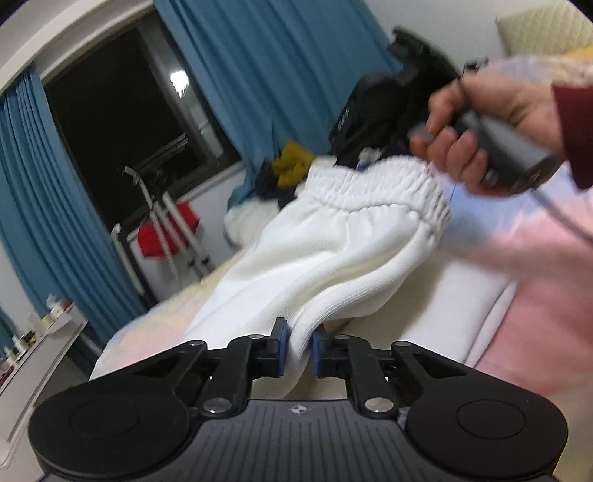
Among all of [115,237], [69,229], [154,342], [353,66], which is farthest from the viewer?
[353,66]

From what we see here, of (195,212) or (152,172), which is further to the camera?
(195,212)

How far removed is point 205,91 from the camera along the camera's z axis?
1231 millimetres

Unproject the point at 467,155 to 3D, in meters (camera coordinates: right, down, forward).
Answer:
(0.135, -0.083, 0.183)

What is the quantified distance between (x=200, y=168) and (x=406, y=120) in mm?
1552

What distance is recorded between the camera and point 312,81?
1451 millimetres

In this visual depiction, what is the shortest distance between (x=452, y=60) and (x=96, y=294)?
8.579ft

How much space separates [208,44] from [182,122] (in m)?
0.525

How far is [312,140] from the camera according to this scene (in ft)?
5.073

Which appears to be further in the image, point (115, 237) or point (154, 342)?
point (115, 237)

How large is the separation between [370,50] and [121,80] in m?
1.689

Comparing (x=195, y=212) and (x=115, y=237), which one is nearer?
(x=115, y=237)

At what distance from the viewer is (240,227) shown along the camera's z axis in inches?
46.87

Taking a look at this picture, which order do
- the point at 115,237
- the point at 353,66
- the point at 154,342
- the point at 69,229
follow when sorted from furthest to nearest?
the point at 353,66 → the point at 69,229 → the point at 115,237 → the point at 154,342

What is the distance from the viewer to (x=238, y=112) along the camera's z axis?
133.4 cm

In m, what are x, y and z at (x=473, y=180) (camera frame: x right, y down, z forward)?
(0.143, -0.065, 0.191)

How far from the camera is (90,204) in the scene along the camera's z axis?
1277mm

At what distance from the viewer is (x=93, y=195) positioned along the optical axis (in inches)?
53.81

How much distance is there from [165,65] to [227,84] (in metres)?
0.551

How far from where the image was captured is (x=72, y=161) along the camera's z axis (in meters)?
1.240

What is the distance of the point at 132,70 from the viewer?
125.2cm

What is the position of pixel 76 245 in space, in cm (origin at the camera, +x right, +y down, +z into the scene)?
(-131.6, -7.9, 123.8)

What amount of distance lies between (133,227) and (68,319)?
0.692 metres
